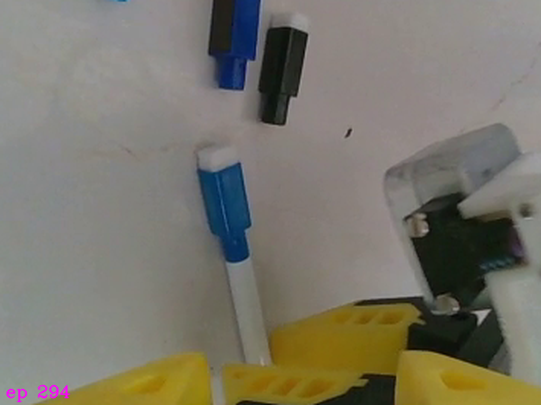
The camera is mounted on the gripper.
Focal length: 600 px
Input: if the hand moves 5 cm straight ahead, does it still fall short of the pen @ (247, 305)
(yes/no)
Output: Yes
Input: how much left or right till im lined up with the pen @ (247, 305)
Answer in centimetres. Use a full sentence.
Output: Relative to the jaws, the side-to-side position of the pen @ (247, 305) is 1.9 cm to the left.
